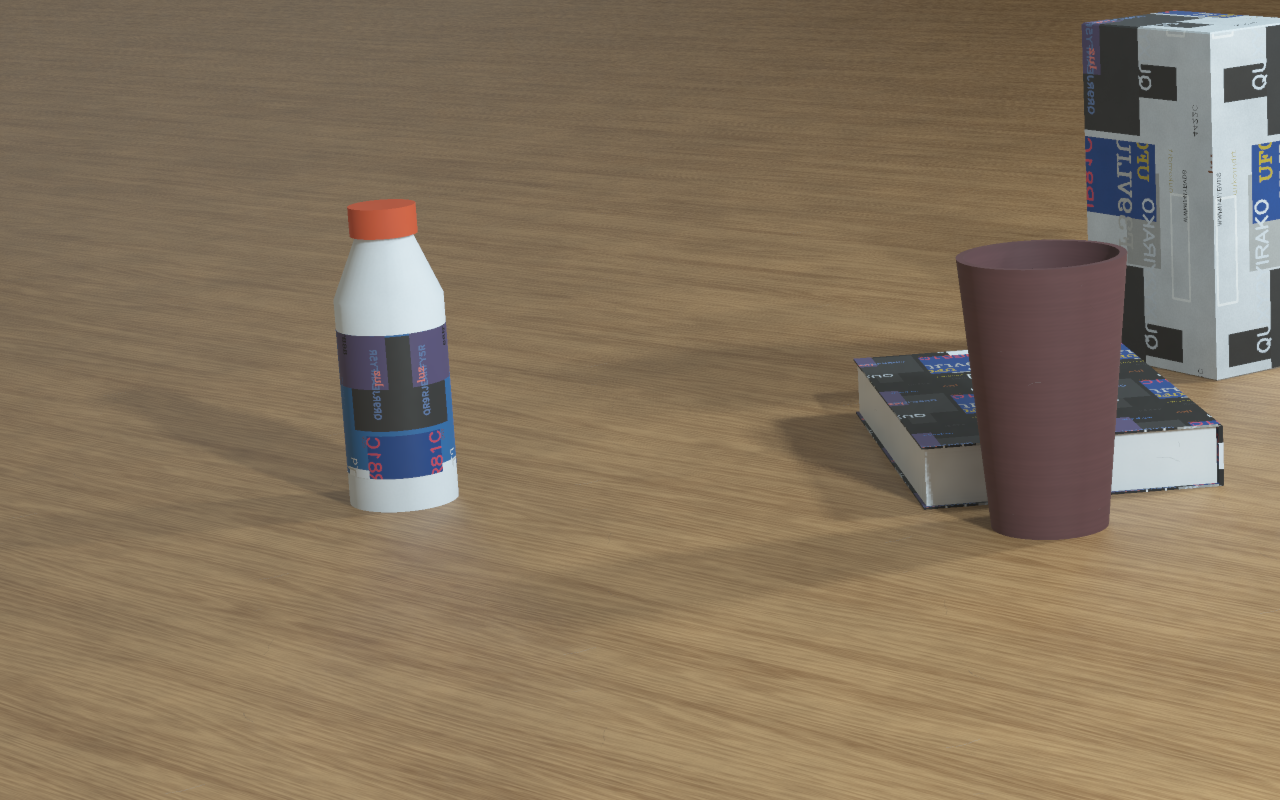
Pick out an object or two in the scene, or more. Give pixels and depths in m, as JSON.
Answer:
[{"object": "box", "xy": [1189, 183], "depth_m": 1.506}, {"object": "bottle", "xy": [393, 365], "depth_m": 1.344}]

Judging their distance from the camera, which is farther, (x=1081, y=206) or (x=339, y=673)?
(x=1081, y=206)

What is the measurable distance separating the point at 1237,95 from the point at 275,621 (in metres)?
0.57

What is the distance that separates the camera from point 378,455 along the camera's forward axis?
53.31 inches

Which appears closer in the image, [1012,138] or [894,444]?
[894,444]

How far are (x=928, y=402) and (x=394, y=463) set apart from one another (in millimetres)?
241

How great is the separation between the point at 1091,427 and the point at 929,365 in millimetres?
228

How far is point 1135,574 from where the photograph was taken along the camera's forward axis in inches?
47.00

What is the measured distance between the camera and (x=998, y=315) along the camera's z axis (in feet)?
4.03

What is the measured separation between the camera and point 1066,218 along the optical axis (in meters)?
2.01

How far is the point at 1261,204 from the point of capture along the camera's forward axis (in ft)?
4.96

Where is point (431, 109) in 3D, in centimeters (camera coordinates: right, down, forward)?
(-18.8, -26.3, 278.6)

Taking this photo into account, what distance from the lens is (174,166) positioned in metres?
2.52

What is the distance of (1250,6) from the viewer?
10.591ft

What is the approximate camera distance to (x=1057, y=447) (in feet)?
4.06

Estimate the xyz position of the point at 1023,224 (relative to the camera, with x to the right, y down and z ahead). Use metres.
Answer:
(0.248, -0.113, 1.993)

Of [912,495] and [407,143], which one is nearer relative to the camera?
[912,495]

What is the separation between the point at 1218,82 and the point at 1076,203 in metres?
0.58
